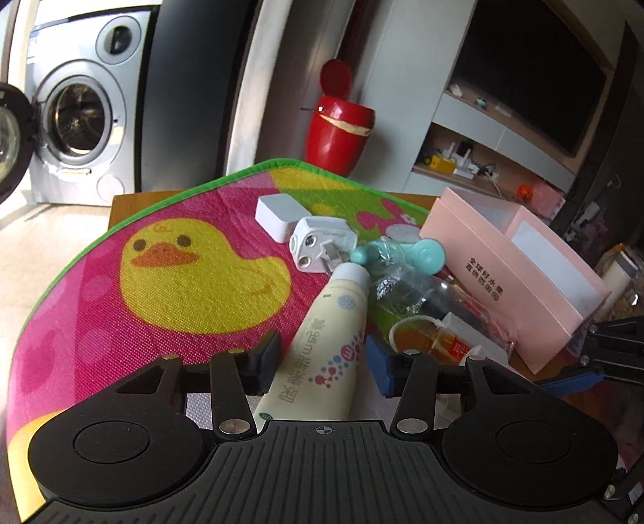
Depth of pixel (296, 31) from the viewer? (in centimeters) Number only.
94.7
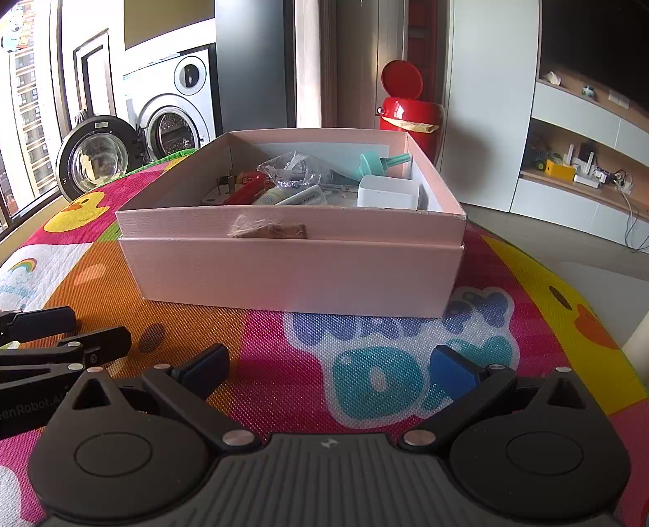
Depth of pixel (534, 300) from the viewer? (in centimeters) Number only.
18.0
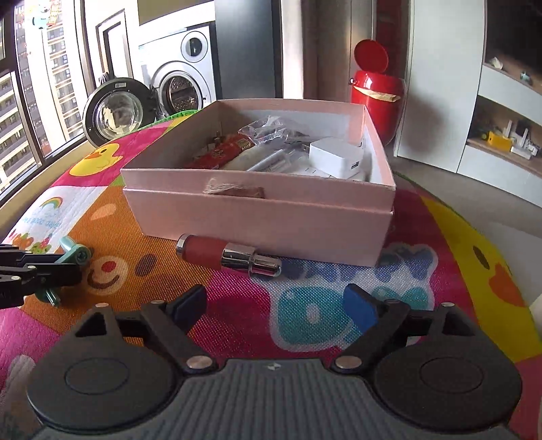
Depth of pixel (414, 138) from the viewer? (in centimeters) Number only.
130.6
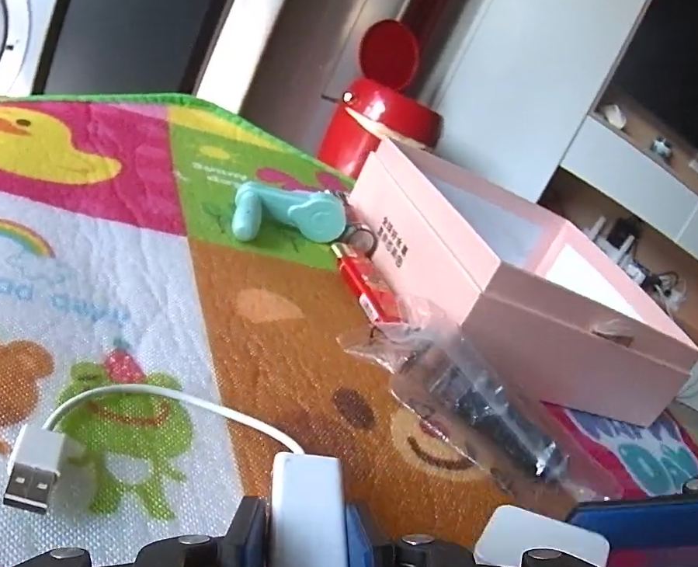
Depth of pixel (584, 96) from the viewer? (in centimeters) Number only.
163.9
